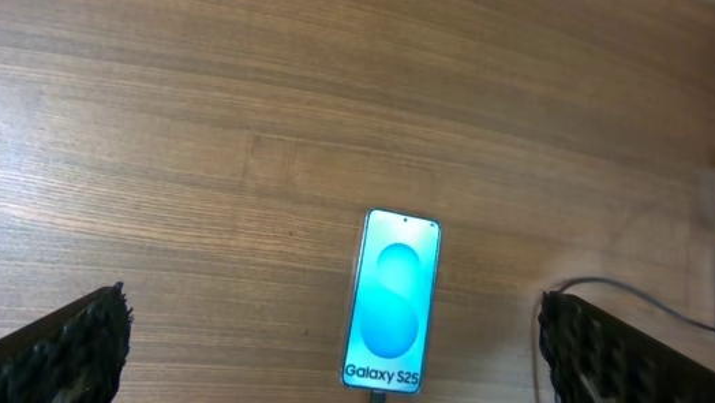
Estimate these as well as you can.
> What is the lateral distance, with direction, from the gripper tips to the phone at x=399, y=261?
48 mm to the right
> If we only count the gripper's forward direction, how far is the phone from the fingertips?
~233 mm
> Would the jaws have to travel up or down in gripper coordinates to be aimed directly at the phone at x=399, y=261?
down
